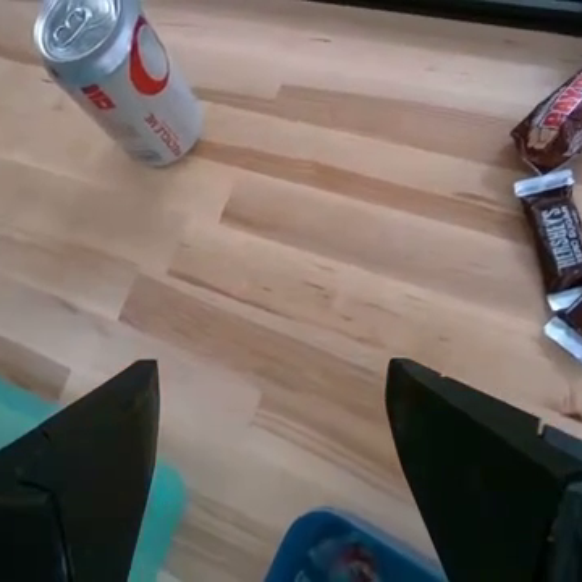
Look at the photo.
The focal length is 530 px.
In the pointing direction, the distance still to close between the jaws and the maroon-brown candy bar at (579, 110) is 217 millimeters.
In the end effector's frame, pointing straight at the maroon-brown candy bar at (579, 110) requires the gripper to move up.
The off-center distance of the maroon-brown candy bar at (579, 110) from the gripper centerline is 187 millimeters to the right.
